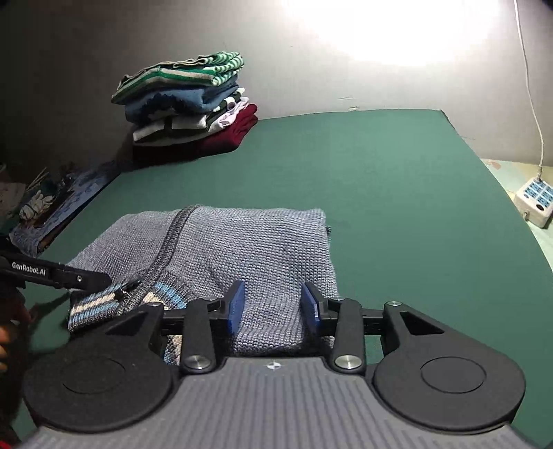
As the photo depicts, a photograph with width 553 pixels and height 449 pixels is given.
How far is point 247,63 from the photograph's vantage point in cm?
56.7

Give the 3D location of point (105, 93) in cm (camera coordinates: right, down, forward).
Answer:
(-59.4, -46.0, 67.3)

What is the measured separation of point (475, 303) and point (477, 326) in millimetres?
23

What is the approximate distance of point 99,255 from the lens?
8.96 inches

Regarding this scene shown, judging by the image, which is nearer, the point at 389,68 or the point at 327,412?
the point at 327,412

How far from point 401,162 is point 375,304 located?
0.822ft

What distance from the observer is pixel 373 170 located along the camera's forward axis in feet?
1.138

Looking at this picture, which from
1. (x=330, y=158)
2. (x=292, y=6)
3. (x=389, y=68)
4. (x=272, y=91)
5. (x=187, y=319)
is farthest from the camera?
(x=272, y=91)

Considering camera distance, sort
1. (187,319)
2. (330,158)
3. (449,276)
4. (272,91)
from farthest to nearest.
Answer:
(272,91), (330,158), (449,276), (187,319)

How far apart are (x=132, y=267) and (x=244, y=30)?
60.4cm

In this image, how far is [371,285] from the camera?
204 millimetres

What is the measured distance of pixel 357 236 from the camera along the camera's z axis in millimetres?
253

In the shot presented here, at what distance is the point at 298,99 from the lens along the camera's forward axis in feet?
1.992

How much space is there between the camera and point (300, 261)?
177mm

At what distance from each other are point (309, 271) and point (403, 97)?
0.587 m

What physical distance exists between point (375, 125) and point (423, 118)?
13.4 cm

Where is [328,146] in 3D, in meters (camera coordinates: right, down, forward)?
(0.093, -0.140, 0.439)

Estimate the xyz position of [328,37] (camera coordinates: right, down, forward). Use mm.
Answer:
(124, -445, 485)

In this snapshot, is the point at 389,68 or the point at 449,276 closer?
the point at 449,276

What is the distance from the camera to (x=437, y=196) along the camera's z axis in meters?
0.274

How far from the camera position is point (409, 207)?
0.883 feet

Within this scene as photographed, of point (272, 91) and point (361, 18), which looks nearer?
point (361, 18)

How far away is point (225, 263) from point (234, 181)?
237 mm
